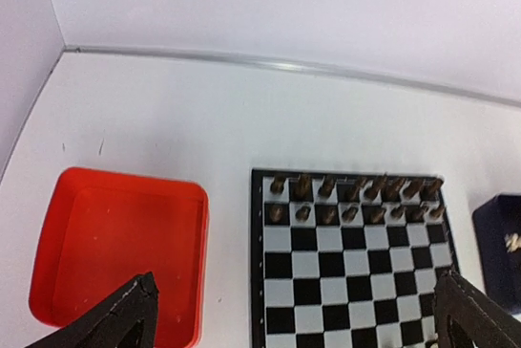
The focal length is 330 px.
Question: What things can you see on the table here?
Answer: There is a red-orange tray, a checkered board with brown game pieces, and part of a dark blue container.

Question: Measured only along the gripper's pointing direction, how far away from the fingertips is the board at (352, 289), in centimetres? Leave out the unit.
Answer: 17.3

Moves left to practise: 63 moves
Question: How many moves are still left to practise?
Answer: 63 moves

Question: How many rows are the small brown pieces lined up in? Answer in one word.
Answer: Two

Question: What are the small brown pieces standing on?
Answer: They are standing on a black and white checkered board.

